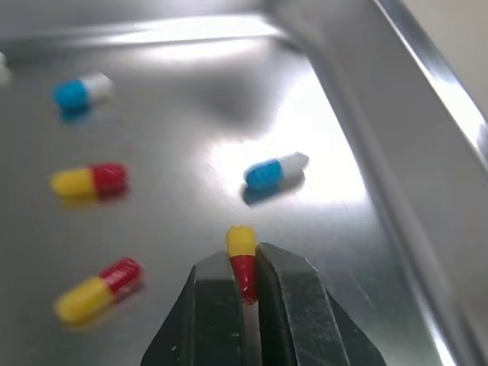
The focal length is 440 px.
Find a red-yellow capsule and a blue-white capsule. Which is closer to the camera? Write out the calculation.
Red-yellow capsule: at (120, 280), depth ≈ 11.3 cm
Blue-white capsule: at (273, 172), depth ≈ 13.4 cm
Comparison: 11.3 < 13.4
Answer: red-yellow capsule
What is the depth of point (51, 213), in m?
0.129
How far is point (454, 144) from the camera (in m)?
0.121
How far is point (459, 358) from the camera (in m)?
0.103
